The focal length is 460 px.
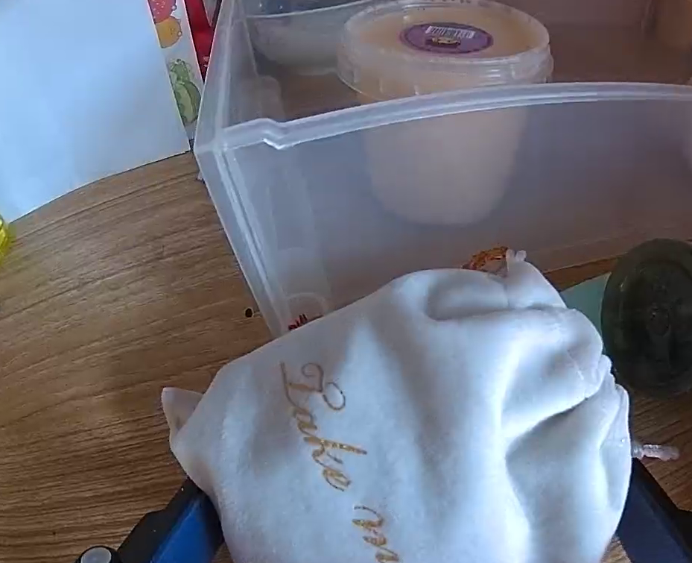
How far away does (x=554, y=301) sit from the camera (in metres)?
0.089

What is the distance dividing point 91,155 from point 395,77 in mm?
185

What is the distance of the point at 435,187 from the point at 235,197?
1.77 inches

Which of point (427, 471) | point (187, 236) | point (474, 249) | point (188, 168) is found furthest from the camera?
point (188, 168)

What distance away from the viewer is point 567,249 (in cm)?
13.8

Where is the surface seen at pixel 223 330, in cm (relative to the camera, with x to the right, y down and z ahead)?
(-4.2, 1.6, 15.1)

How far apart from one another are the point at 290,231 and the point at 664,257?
8.8 centimetres

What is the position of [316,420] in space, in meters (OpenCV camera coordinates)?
(-0.006, 0.026, 0.083)

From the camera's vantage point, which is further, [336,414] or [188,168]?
[188,168]

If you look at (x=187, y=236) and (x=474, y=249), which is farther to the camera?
(x=187, y=236)

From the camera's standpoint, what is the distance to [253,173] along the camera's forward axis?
3.46 inches

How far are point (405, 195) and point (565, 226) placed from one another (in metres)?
0.058

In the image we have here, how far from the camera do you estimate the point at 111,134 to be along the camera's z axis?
211mm

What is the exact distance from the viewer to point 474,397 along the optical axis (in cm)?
7.4

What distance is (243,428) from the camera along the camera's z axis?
0.287 ft

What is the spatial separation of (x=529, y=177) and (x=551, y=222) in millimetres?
24

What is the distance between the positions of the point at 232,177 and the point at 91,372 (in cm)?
10.7

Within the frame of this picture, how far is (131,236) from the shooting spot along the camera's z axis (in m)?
0.191

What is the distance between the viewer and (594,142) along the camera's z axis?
9.9 centimetres

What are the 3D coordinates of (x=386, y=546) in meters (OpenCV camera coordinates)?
(0.006, 0.046, 0.070)

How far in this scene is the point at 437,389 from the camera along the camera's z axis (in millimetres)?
77

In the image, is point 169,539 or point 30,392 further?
point 30,392

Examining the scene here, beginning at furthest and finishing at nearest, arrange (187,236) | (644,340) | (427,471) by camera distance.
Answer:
1. (187,236)
2. (644,340)
3. (427,471)
